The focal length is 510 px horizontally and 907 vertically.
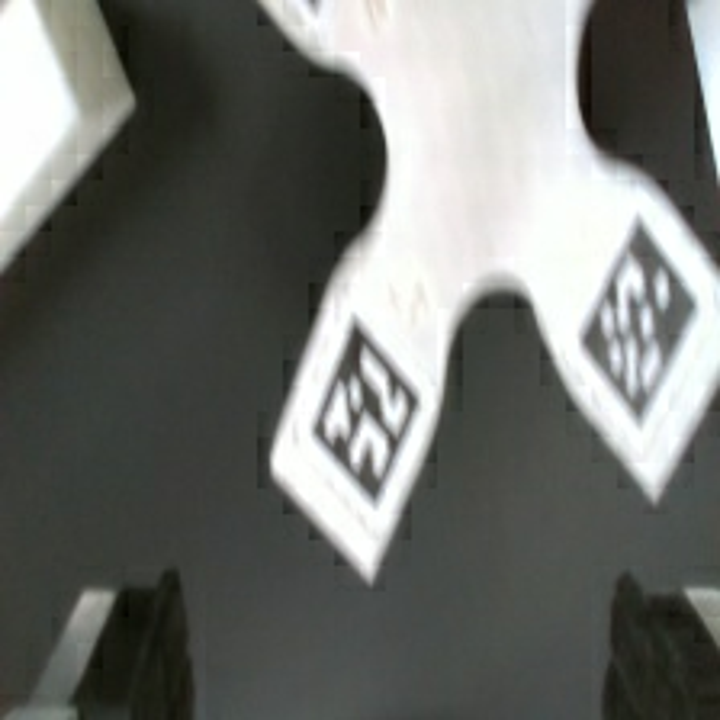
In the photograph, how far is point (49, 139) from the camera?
4.61 inches

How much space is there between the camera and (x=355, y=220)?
0.152m

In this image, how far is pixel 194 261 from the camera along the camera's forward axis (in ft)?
0.511

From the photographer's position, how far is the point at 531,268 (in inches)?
4.54

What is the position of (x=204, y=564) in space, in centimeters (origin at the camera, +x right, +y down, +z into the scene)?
(-5.6, 4.1, 17.6)

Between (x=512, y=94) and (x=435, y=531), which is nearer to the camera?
(x=512, y=94)

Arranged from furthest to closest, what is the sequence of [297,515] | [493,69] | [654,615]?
1. [297,515]
2. [493,69]
3. [654,615]

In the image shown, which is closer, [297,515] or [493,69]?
[493,69]

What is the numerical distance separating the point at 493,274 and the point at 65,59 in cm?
10.3

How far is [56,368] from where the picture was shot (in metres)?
0.163

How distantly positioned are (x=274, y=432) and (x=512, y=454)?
7.8 centimetres

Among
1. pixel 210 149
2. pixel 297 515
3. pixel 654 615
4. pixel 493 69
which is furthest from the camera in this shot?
pixel 297 515

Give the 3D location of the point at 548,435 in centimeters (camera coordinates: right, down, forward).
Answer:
(5.9, 1.5, 16.5)

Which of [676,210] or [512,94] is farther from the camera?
[676,210]

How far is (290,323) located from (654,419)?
100 mm

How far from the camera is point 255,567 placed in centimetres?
17.6

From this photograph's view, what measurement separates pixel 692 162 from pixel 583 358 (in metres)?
0.062

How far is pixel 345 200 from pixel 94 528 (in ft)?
0.351

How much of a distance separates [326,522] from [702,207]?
4.80 inches

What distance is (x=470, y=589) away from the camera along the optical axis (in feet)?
0.577

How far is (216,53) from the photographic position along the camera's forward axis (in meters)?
0.144

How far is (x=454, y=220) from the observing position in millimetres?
114

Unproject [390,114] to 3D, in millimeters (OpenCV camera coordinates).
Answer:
(5, -29, 110)
